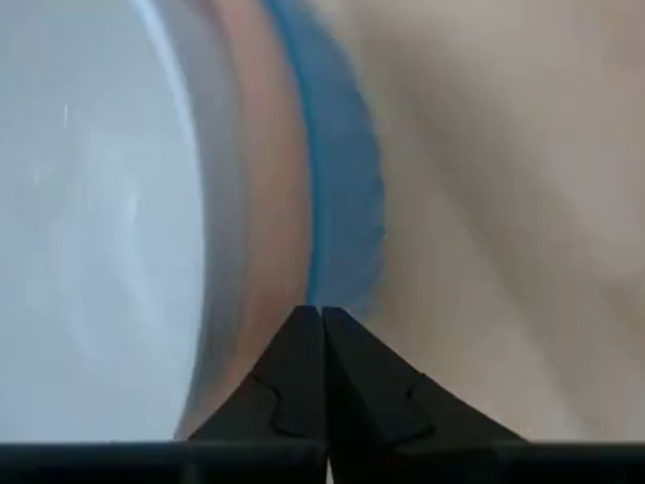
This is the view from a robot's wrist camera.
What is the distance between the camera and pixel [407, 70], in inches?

7.0 in

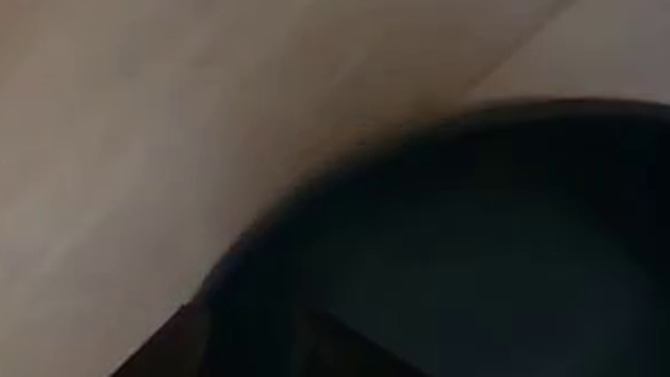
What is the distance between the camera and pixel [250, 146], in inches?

8.0 in

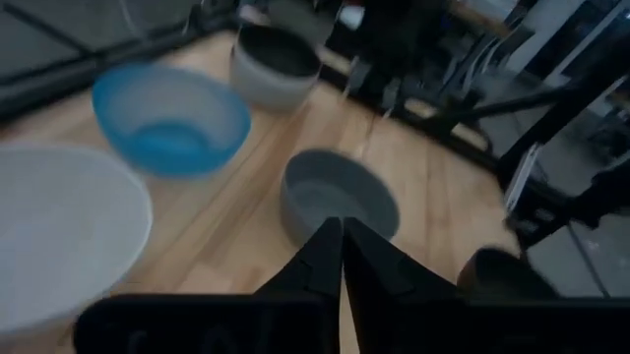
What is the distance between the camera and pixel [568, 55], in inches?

174.2 in

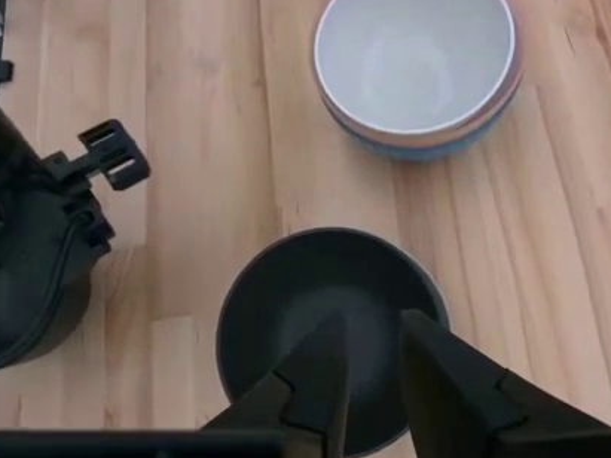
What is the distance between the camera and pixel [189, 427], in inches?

17.1 in

